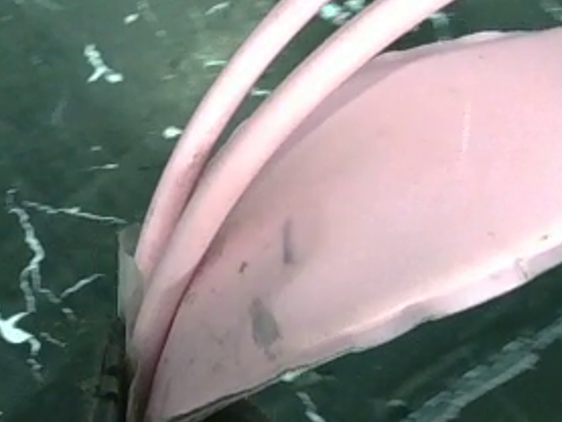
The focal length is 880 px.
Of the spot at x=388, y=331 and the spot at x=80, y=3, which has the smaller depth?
spot at x=388, y=331

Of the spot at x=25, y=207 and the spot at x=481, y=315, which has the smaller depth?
spot at x=25, y=207

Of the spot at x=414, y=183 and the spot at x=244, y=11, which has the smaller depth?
spot at x=414, y=183

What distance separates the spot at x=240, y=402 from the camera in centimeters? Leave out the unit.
9.9

